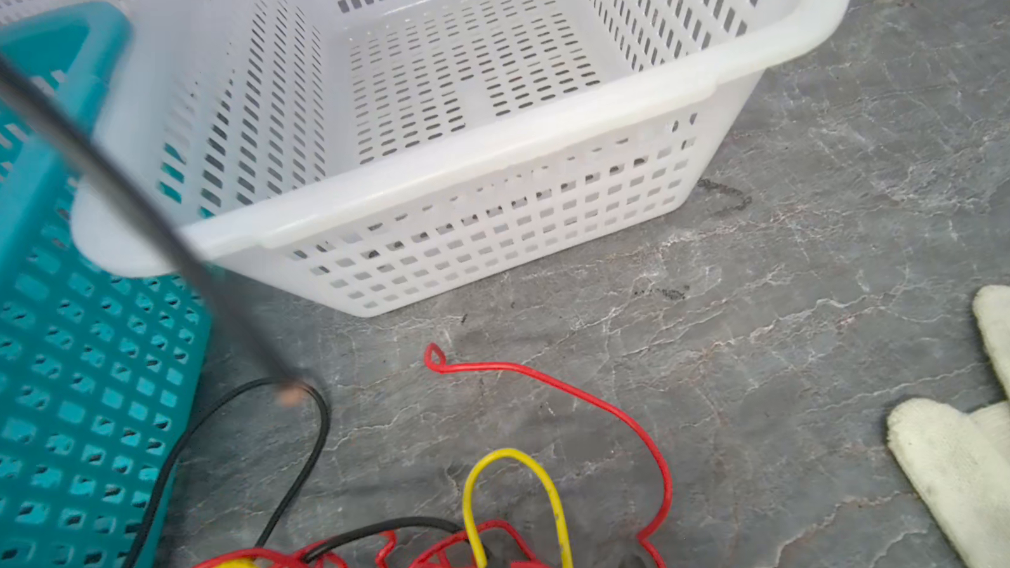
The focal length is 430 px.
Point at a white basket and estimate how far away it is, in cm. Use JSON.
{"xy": [385, 132], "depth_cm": 29.2}
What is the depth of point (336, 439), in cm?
20.5
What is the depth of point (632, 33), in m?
0.262
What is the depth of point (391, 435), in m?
0.203
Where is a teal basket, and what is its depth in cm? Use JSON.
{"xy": [76, 349], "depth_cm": 15.6}
